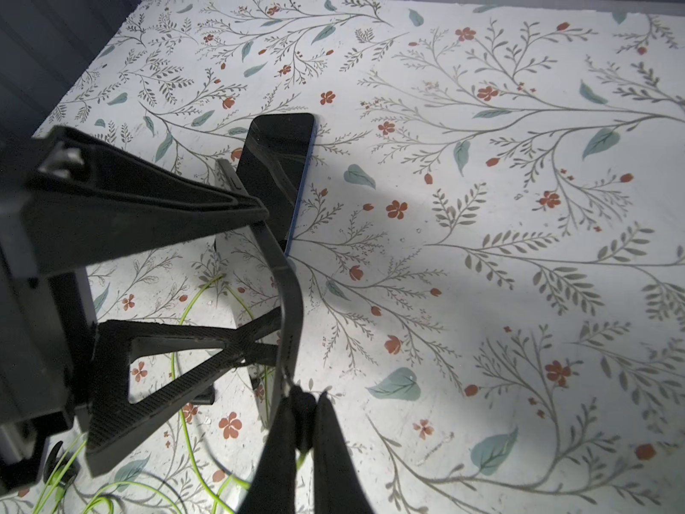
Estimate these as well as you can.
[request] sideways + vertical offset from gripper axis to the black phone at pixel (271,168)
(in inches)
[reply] left: 1.5 in; up: 1.3 in
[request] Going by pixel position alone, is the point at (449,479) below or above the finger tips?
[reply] below
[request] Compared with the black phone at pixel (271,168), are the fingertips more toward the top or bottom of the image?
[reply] bottom
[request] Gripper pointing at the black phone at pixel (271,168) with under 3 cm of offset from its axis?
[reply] no
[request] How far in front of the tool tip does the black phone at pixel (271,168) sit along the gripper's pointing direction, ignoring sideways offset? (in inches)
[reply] 8.3 in
